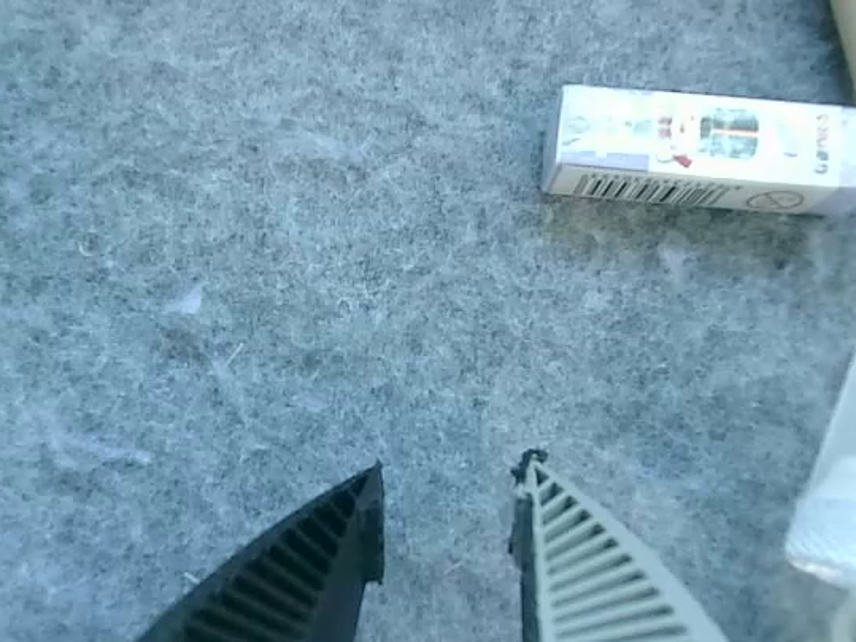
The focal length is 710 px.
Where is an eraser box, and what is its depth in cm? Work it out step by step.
Location: (712, 146)
Edges: (712, 208), (721, 95)
Apparent size = √((721 - 712)² + (208 - 95)²) = 113 px
Real size ≈ 2.4 cm
Distance = focal length × real size / apparent size = 710 × 2.4 / 113 = 15.1 cm
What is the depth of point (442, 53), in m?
0.178
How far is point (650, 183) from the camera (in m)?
0.163
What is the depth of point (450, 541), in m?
0.158
